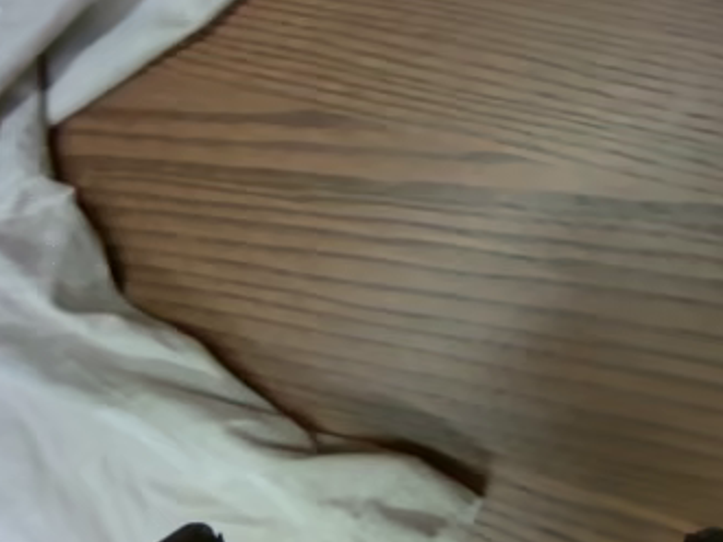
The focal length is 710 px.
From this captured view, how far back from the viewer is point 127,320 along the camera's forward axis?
325 mm

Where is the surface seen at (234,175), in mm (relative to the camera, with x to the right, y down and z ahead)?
(-52, -39, 308)

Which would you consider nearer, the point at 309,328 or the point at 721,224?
the point at 721,224

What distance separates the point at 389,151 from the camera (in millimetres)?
288

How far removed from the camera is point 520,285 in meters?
0.27

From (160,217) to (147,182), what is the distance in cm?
1.6

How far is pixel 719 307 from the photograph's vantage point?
0.25 meters

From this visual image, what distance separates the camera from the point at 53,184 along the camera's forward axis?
33.4cm

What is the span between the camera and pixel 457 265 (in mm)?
281

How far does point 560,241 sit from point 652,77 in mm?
70

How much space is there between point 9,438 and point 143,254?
11.0cm

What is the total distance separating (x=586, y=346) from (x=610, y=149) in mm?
76

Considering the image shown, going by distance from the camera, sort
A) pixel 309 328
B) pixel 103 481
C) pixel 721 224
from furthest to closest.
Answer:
pixel 103 481 → pixel 309 328 → pixel 721 224

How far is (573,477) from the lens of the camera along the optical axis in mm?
270

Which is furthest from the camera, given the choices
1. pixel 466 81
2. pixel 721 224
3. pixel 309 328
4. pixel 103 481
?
pixel 103 481

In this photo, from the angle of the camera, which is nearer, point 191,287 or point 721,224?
point 721,224

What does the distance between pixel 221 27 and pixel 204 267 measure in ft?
0.33

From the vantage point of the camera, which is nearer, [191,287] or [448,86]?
[448,86]

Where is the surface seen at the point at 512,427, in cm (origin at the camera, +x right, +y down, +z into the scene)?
(6.0, 6.2, 27.6)

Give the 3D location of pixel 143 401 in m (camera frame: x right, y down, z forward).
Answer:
(-0.095, 0.058, 0.324)

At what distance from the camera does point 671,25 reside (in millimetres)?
255

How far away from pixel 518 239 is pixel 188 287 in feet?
0.47

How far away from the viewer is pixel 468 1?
278 millimetres
